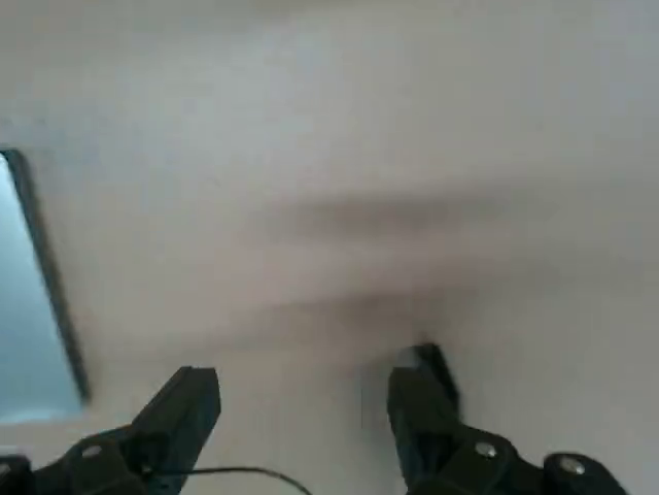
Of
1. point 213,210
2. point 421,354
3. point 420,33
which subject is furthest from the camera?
point 421,354

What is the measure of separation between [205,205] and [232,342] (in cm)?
10.7

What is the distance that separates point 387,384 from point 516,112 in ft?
0.71

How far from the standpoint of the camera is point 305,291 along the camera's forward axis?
0.972ft

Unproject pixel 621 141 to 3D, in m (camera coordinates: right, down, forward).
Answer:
(0.195, -0.074, 0.266)

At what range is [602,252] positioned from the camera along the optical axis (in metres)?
0.28

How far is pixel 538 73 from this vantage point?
258 millimetres

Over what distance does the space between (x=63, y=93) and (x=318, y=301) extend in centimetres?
22.7

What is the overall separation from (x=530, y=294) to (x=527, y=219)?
57mm

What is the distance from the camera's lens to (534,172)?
272mm

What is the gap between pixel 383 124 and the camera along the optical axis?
26.8cm

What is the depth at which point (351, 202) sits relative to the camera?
0.28m

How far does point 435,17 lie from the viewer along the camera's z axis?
9.91 inches

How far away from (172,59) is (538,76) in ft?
0.79

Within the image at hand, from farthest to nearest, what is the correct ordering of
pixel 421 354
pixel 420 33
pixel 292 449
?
pixel 292 449 → pixel 421 354 → pixel 420 33

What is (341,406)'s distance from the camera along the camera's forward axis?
318 mm

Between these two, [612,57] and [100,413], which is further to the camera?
[100,413]

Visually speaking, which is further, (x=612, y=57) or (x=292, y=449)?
(x=292, y=449)

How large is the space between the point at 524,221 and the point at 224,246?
0.21 metres

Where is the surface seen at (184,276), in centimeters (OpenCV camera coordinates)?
(-11.0, 1.9, 29.6)

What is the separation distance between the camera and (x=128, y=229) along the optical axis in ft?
0.95

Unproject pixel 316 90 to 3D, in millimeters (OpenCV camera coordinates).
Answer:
(-11, -107, 264)

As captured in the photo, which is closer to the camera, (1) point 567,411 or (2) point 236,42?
(2) point 236,42
